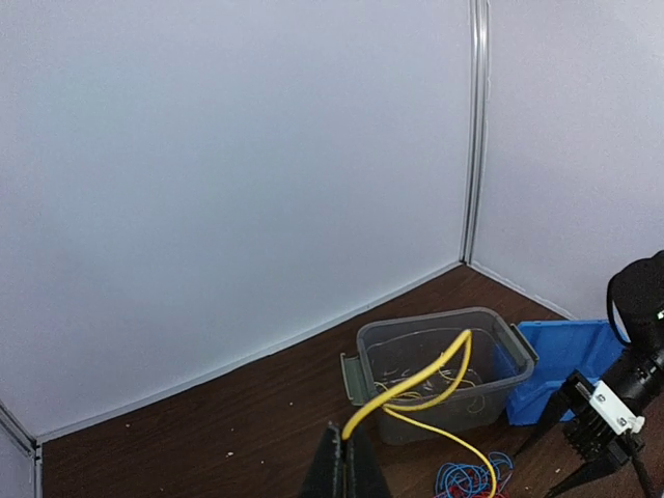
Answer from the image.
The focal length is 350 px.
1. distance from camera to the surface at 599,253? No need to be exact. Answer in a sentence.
The distance between the camera and the surface at 599,253 comes out to 64 cm.
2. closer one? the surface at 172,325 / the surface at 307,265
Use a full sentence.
Comparing the surface at 172,325 and the surface at 307,265, the smaller distance from the camera belongs to the surface at 172,325.
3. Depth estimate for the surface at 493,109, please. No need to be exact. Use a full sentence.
The image puts the surface at 493,109 at a depth of 76 cm.
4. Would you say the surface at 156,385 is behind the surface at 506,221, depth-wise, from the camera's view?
nope
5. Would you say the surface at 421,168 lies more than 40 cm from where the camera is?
yep
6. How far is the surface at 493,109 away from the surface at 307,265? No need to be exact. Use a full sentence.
The surface at 493,109 and the surface at 307,265 sit about 60 cm from each other.
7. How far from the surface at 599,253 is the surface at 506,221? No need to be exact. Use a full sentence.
The distance separating the surface at 506,221 and the surface at 599,253 is roughly 26 cm.
